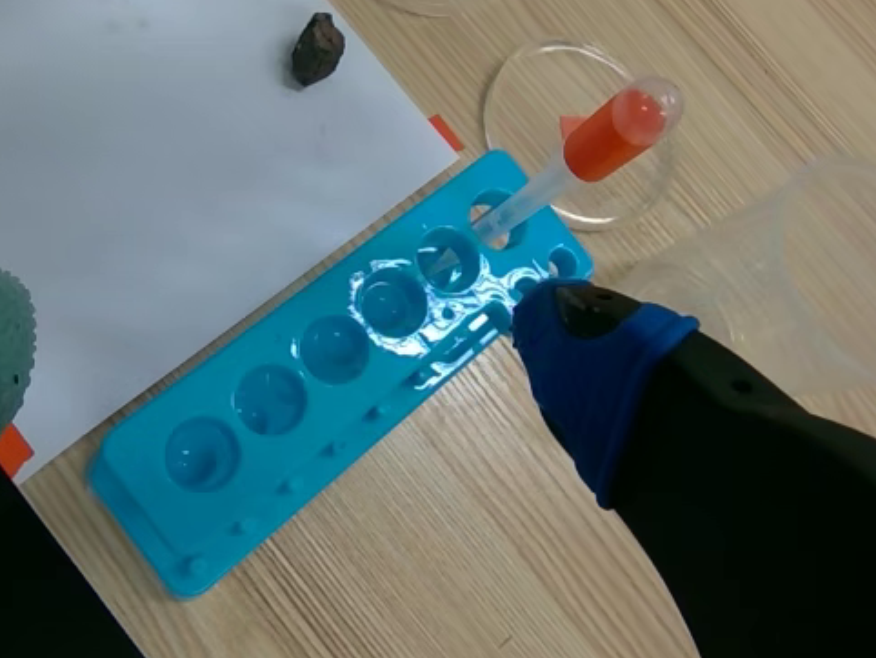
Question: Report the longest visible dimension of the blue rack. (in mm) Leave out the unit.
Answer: 143

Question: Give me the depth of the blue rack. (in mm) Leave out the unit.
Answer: 197

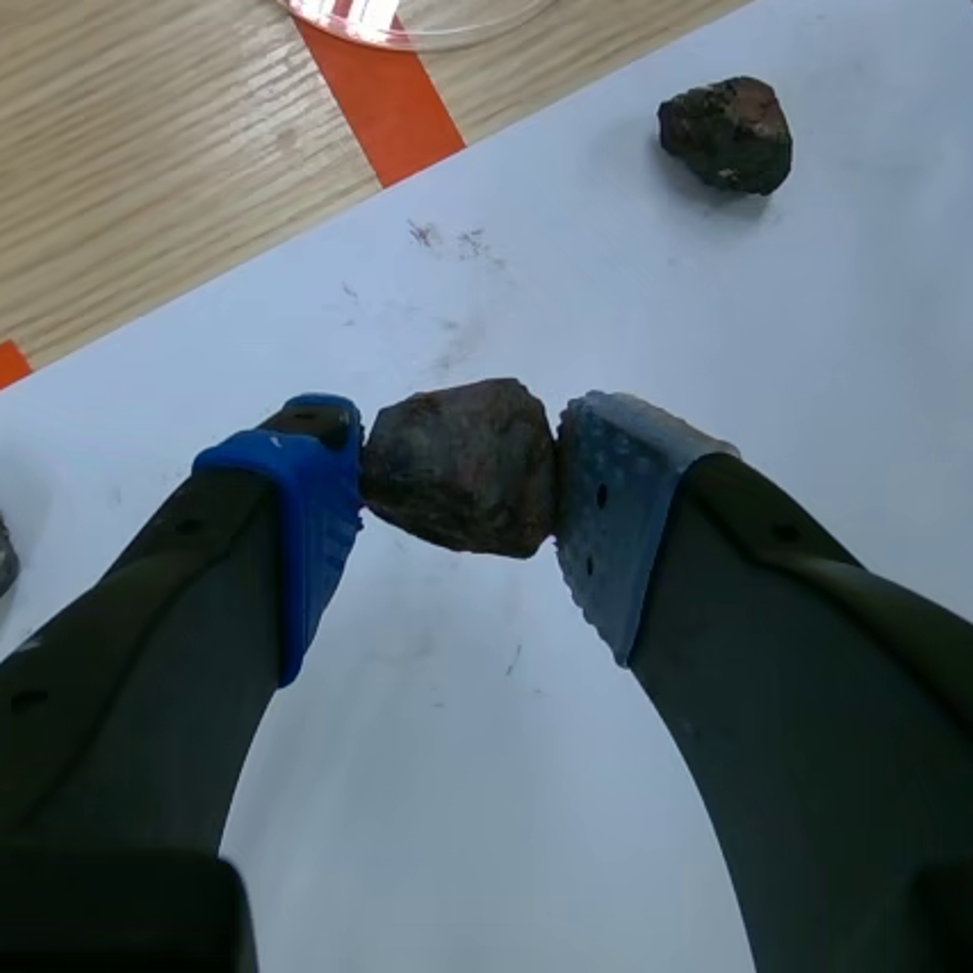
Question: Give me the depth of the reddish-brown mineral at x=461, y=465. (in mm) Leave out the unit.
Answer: 132

